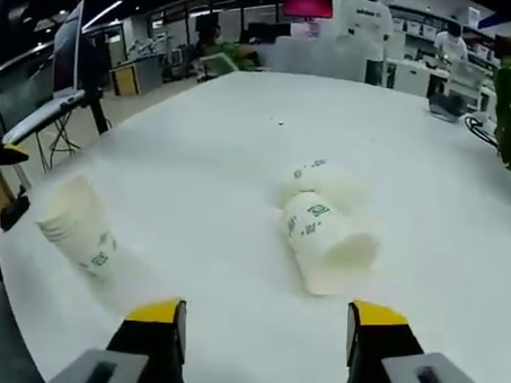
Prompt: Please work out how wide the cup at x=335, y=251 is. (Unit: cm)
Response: About 6.0 centimetres

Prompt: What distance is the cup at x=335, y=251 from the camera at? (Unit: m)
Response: About 0.177 metres

